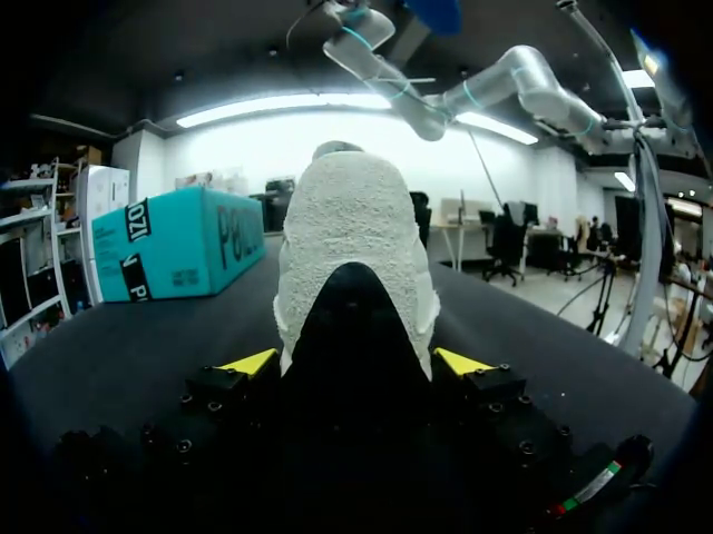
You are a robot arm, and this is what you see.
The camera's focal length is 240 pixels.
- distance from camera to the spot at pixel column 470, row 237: 3.50 m
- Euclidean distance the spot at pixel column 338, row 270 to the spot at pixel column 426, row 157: 3.67 m
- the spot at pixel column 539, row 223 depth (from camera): 3.51 m
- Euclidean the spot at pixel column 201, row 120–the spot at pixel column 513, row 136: 5.12 m
